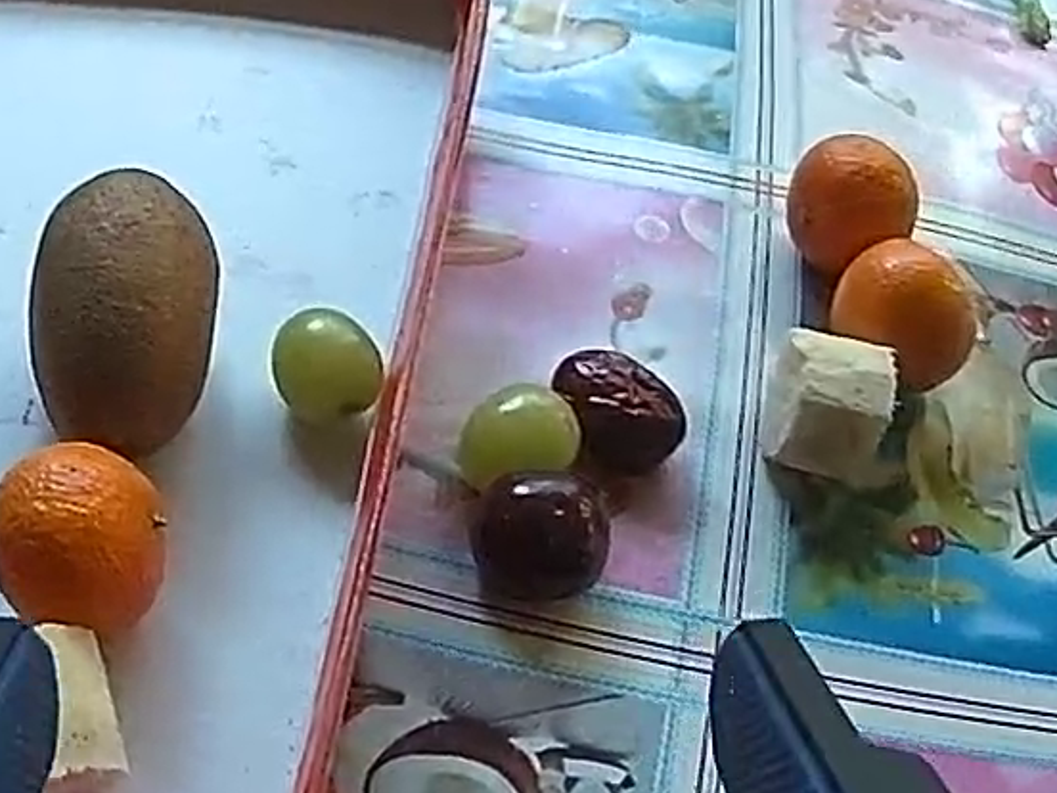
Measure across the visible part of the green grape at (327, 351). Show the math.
Physical size: about 2.4 cm
Endpoints: (327, 307), (327, 424)
Size in the image = 424 - 307 = 117 px
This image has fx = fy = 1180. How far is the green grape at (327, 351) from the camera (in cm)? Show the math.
Distance from the camera = focal length * physical size / size in the image = 1180 * 2.4 / 117 = 24.2 cm
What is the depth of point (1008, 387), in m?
0.27
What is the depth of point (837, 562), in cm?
23.8
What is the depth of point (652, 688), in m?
0.22
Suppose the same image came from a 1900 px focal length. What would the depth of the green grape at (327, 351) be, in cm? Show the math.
Distance from the camera = focal length * physical size / size in the image = 1900 * 2.4 / 117 = 39.0 cm
